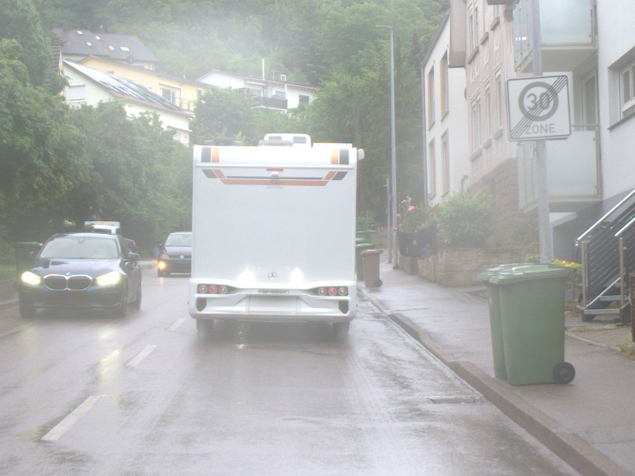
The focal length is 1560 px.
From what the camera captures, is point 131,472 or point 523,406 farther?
point 523,406

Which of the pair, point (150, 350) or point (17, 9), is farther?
point (17, 9)

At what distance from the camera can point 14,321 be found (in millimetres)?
25292

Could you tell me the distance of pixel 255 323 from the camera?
2042cm

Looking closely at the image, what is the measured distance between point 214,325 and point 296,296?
1.16m

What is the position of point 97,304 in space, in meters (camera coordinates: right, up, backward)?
(-3.75, -1.13, -26.62)

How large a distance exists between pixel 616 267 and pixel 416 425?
1022 centimetres

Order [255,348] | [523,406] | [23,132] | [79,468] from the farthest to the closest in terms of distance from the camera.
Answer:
[23,132]
[255,348]
[523,406]
[79,468]

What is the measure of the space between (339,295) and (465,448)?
372 inches

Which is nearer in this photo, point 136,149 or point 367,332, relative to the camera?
point 367,332

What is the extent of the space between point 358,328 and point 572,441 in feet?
34.4

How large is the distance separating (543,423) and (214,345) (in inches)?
360

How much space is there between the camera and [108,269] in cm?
2673

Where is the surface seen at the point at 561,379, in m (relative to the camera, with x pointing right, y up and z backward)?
(2.17, -1.25, -13.94)

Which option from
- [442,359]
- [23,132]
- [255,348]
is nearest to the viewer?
[442,359]

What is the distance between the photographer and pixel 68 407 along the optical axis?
13387 mm

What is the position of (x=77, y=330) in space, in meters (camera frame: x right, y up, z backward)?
(-3.53, -1.35, -23.00)

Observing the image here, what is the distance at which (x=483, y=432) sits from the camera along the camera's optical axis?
11745 millimetres

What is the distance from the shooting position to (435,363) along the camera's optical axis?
17774 mm

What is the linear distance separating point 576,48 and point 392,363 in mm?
11726

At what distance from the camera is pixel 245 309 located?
801 inches

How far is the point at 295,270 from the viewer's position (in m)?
20.4

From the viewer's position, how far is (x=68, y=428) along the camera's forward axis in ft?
38.3
